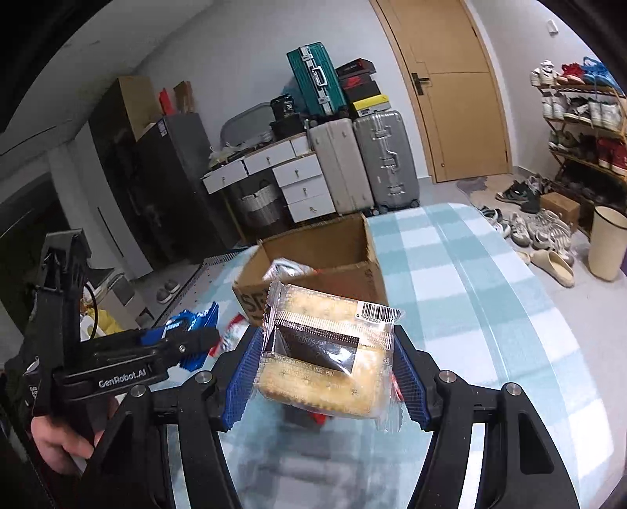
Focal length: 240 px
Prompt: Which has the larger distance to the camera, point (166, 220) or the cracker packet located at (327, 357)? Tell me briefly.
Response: Of point (166, 220) and the cracker packet located at (327, 357), the camera is farther from point (166, 220).

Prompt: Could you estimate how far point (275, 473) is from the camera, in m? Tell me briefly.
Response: Relative to the camera, point (275, 473) sits at a depth of 0.18 m.

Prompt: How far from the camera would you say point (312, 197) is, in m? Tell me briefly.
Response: Point (312, 197) appears at a camera distance of 1.81 m.

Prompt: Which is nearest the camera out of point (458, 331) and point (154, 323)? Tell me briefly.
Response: From the camera's viewpoint, the closer of point (458, 331) and point (154, 323) is point (458, 331).

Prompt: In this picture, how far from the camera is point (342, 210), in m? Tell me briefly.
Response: The distance from the camera to point (342, 210) is 1.83 m.

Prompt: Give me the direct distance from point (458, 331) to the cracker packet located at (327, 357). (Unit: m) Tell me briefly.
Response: The 3D distance between point (458, 331) and the cracker packet located at (327, 357) comes to 0.24 m.

